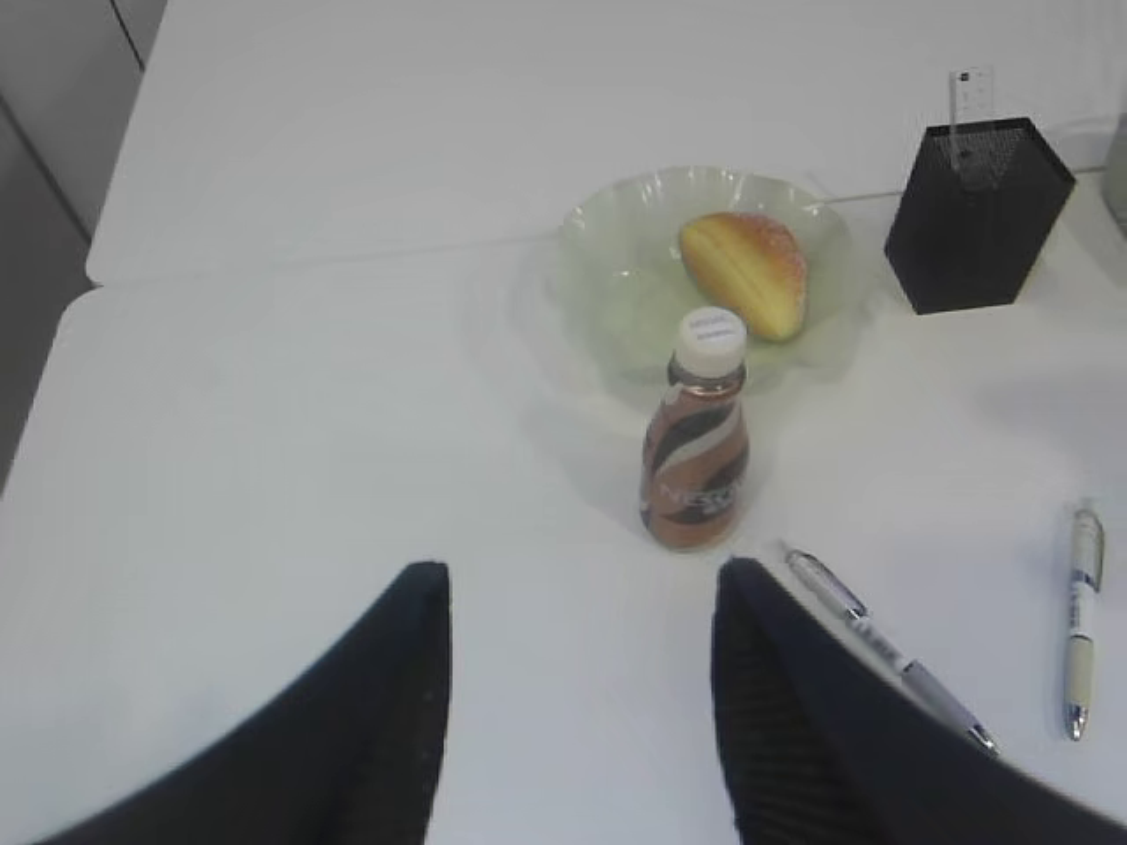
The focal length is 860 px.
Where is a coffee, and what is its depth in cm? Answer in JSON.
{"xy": [699, 451], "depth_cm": 42.9}
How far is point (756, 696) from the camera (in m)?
0.097
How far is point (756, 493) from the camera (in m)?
0.525
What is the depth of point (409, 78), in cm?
83.7
